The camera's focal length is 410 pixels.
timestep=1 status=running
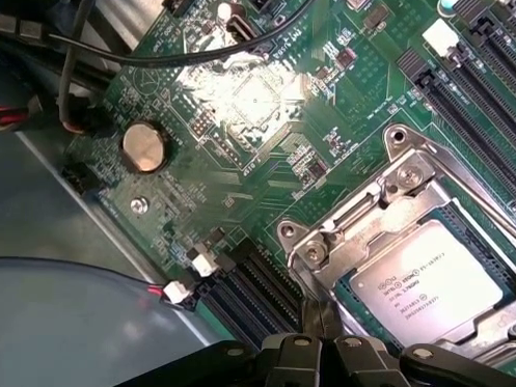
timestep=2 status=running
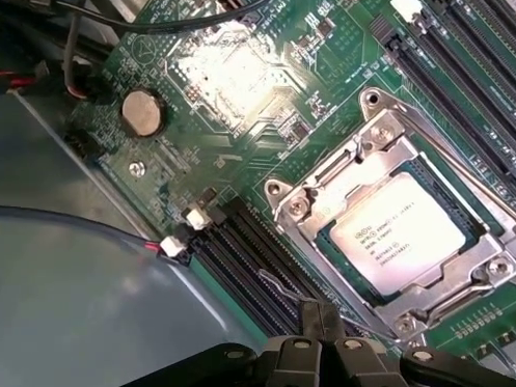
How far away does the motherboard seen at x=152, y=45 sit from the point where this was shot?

186 millimeters

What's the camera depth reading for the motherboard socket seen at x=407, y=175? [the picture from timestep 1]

138 millimeters

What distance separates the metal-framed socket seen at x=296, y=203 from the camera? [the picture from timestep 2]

175 millimeters

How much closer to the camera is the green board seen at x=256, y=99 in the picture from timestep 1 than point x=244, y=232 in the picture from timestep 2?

33 millimeters

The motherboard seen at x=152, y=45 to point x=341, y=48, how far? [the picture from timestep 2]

84 millimeters

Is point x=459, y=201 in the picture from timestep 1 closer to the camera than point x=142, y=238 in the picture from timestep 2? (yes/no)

yes

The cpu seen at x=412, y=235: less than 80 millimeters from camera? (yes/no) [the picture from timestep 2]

no

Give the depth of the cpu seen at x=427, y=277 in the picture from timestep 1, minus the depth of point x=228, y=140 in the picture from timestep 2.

-43 millimeters

